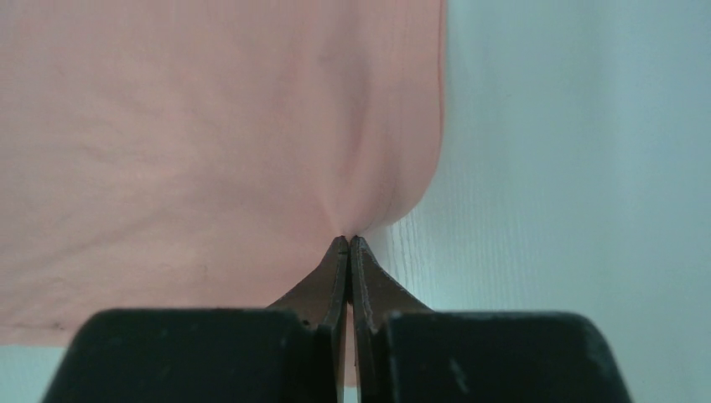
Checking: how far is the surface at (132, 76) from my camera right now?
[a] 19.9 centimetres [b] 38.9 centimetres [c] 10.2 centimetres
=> a
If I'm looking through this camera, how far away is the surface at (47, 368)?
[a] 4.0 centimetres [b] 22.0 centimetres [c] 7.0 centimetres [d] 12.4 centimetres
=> b
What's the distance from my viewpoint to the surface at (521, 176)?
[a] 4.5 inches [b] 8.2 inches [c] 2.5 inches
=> b
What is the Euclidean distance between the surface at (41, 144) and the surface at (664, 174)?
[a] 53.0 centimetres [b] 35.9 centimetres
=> b
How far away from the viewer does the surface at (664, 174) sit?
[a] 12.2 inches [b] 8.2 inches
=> b
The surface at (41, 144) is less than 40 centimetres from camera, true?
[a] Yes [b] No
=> a
